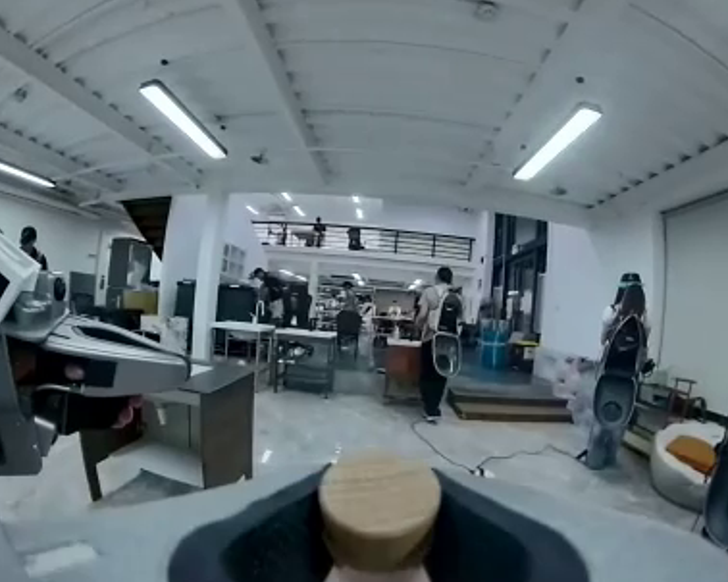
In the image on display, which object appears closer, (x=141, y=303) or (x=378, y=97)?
(x=378, y=97)

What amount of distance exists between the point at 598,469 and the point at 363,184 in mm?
4114

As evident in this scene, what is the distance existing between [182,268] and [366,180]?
10.364 feet

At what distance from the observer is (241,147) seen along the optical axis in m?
3.264

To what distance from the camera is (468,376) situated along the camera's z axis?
13.884 ft

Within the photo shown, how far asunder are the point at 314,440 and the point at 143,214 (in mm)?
5225

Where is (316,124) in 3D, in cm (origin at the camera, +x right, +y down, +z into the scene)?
(-48.5, -169.7, 277.6)

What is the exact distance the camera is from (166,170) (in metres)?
3.814

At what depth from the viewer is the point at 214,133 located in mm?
2948

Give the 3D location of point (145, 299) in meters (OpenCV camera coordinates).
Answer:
(-3.435, 0.070, 4.003)

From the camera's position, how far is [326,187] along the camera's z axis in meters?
3.924

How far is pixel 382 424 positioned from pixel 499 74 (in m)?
3.218

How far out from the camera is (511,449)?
2186mm

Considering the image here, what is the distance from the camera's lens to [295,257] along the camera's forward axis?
5.136 m

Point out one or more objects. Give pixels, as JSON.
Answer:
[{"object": "round wooden lid", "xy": [380, 511]}]

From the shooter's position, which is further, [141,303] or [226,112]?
[141,303]

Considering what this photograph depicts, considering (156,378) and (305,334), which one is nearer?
(156,378)

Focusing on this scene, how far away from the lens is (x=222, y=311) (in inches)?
159.34
